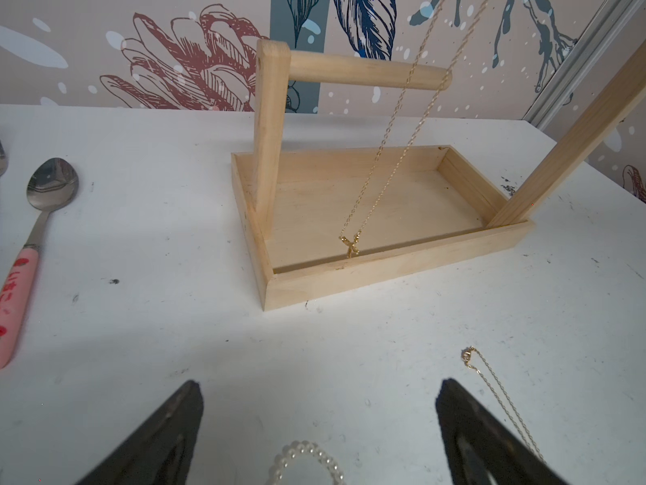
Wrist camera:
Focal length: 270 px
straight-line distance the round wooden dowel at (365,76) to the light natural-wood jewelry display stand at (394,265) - 140 mm
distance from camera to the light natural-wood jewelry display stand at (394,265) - 240 mm
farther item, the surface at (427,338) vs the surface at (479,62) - The surface at (479,62)
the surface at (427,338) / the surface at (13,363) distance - 280 mm
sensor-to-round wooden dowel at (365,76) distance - 175 mm
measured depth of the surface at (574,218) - 405 mm
